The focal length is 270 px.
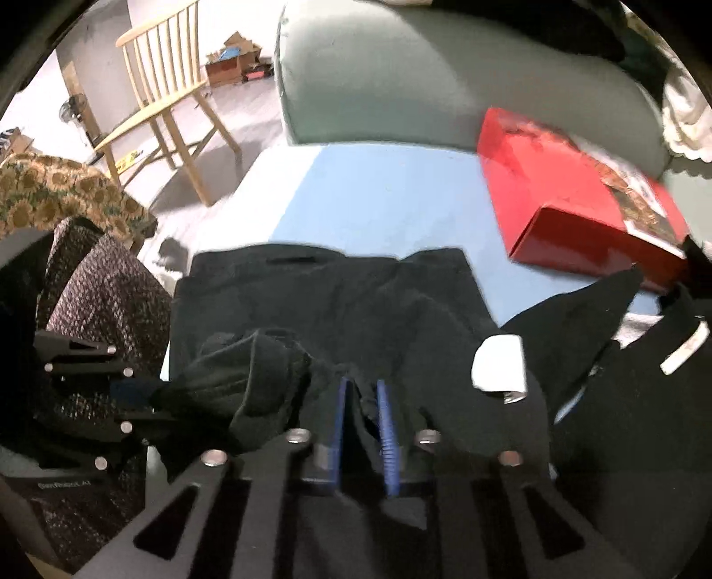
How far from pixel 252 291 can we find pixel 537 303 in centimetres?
24.5

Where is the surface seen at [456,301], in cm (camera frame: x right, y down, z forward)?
(7.1, -0.3, 18.5)

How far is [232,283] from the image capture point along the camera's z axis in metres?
0.219

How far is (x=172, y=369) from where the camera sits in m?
0.187

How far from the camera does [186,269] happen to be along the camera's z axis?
751mm

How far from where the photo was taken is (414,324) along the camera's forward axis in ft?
0.581

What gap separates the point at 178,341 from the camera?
0.198 meters

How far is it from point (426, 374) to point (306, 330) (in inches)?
3.51

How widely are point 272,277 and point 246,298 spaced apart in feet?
0.091

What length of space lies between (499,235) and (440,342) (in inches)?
6.08

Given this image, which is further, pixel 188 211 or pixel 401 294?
pixel 188 211

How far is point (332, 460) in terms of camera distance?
2.62 inches

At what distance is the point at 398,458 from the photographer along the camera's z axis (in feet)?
0.219

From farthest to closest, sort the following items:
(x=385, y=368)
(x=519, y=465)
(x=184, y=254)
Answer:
(x=184, y=254), (x=385, y=368), (x=519, y=465)

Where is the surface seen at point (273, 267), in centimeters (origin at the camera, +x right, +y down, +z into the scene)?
(-6.9, -3.1, 21.9)

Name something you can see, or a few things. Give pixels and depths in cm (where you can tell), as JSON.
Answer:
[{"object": "black garment", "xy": [321, 294], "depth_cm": 20.4}, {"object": "wooden chair", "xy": [165, 89]}, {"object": "speckled knit fabric", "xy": [107, 290]}]

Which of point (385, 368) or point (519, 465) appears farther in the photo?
point (385, 368)

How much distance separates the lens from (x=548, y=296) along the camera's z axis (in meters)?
0.206
